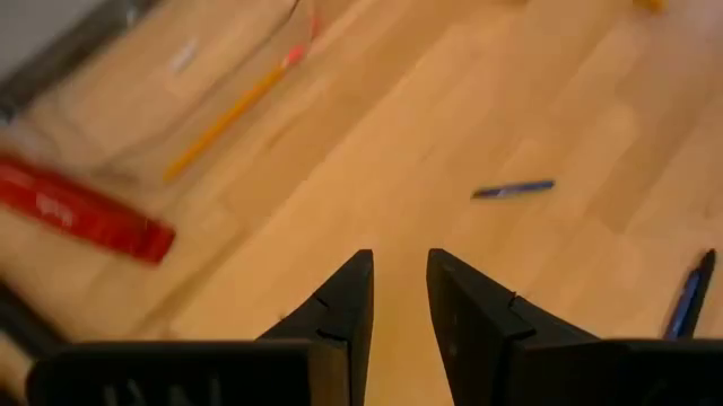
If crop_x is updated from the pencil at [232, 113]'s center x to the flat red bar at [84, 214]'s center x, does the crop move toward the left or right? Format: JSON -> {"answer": "left"}
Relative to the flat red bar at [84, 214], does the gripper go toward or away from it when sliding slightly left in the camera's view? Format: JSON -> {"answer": "toward"}
